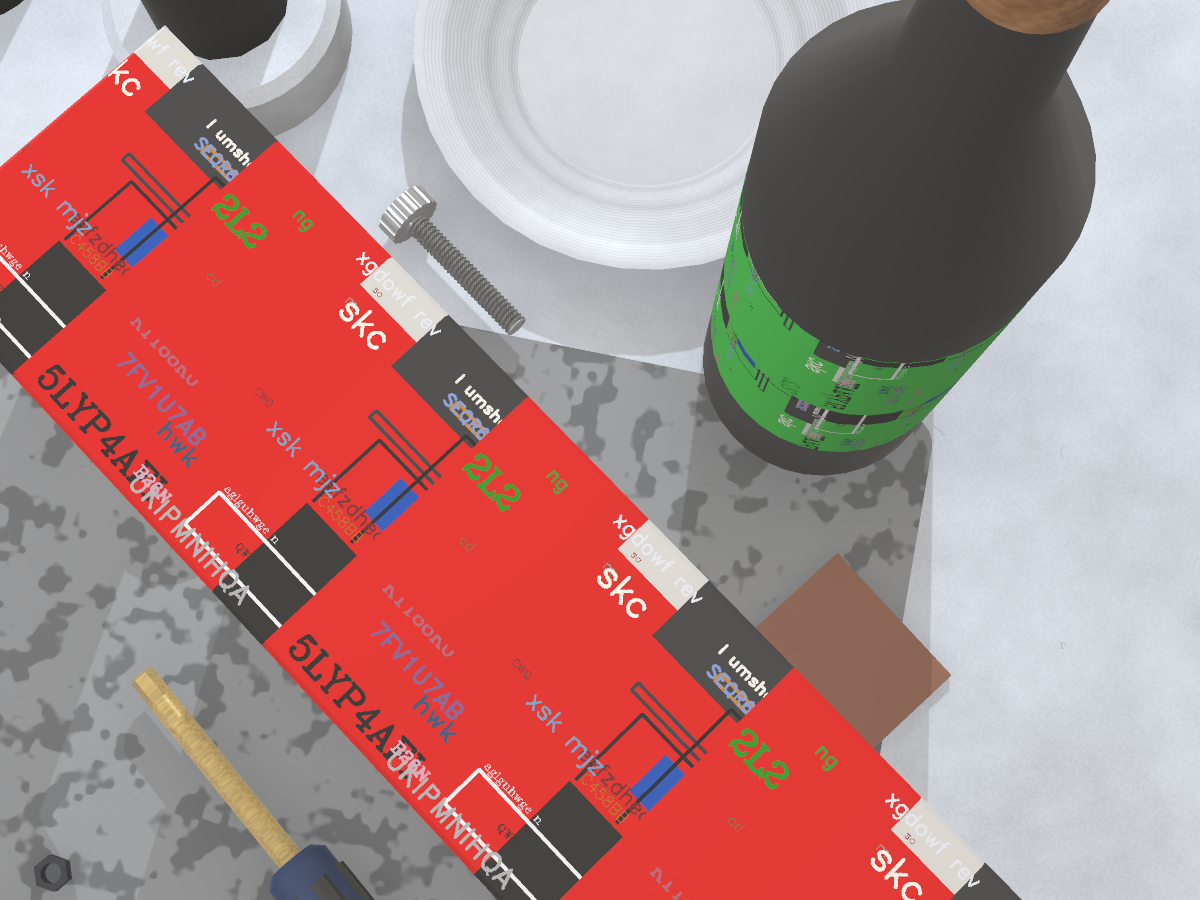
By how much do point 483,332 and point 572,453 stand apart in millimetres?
308

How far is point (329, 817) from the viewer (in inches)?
21.43

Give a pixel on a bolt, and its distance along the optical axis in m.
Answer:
[417, 225], 0.568 m

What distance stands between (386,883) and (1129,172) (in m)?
0.335

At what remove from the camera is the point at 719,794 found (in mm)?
261

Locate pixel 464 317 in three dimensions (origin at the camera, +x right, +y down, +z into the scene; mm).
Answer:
(-44, -44, 576)

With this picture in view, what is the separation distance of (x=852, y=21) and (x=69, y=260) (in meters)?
0.184

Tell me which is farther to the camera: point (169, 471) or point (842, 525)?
point (842, 525)

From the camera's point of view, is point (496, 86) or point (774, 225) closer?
point (774, 225)

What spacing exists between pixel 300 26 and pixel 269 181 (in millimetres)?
297

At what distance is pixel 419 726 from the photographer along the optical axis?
26.2cm

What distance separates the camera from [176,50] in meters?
0.283

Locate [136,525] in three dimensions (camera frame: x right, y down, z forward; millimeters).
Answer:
(-148, 24, 562)

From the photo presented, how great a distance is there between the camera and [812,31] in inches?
23.01

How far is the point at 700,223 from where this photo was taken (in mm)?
569

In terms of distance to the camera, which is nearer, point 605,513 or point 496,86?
point 605,513

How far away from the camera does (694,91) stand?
587 mm

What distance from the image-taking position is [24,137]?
1.926 ft
